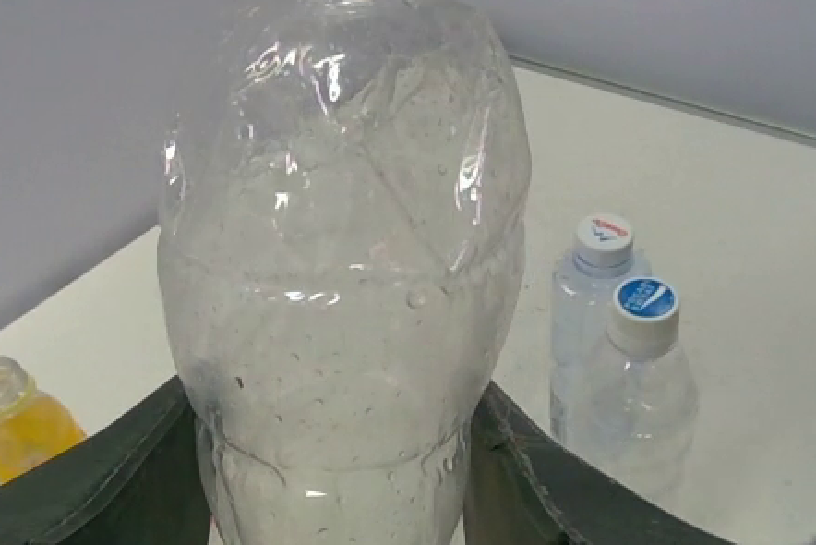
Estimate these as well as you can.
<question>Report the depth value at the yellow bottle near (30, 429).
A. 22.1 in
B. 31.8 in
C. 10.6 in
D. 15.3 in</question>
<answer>D.</answer>
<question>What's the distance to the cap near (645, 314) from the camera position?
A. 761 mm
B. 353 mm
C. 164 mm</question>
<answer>B.</answer>
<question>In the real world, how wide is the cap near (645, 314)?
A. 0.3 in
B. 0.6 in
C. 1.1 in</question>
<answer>C.</answer>
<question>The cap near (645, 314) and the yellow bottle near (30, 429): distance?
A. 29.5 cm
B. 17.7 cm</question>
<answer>A.</answer>
